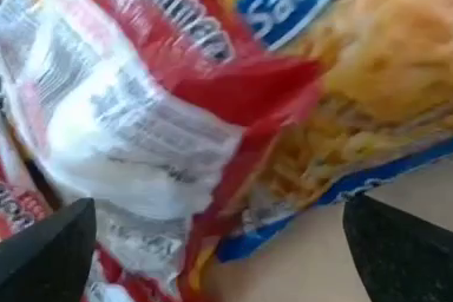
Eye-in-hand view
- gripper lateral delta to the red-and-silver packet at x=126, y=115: Left by 24 millimeters
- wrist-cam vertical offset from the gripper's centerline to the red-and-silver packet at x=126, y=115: Up by 32 millimeters
